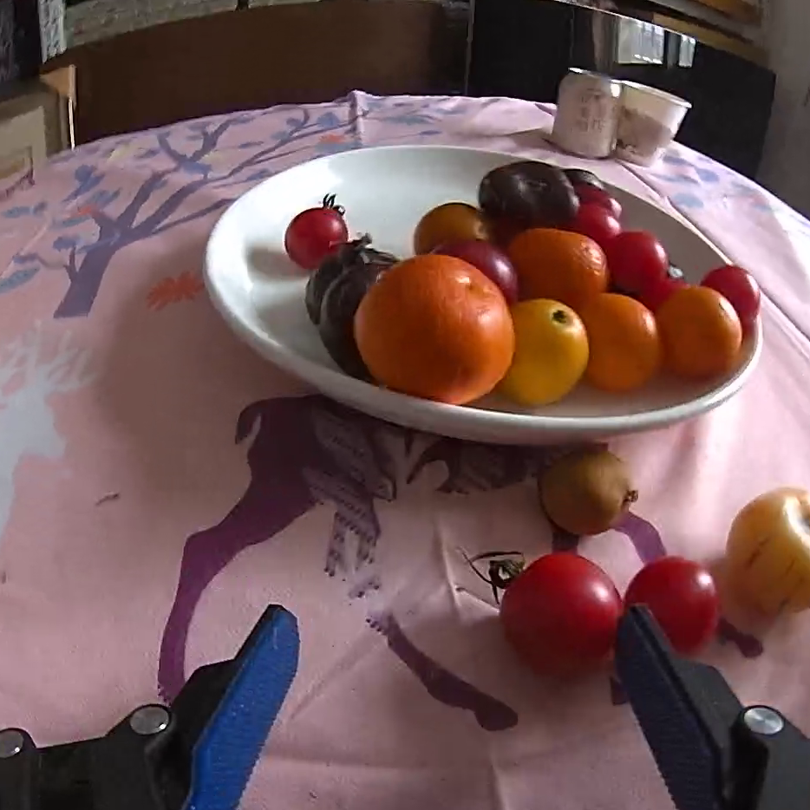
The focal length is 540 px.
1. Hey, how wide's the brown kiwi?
0.029 m
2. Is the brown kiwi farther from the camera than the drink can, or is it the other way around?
The drink can
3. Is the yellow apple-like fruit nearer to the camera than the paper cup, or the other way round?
The yellow apple-like fruit
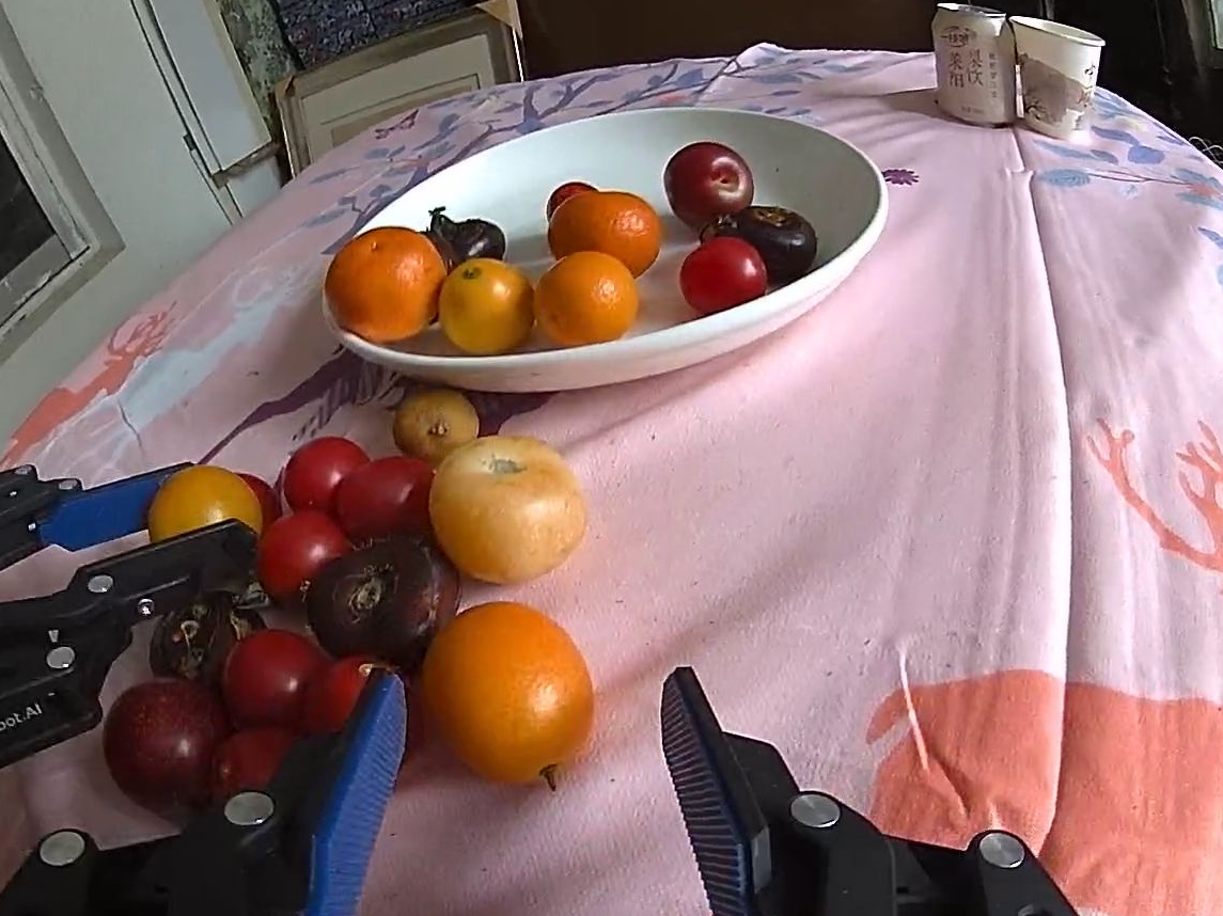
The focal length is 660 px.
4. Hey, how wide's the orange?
0.039 m
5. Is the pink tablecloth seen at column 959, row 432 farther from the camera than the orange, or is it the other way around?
The pink tablecloth
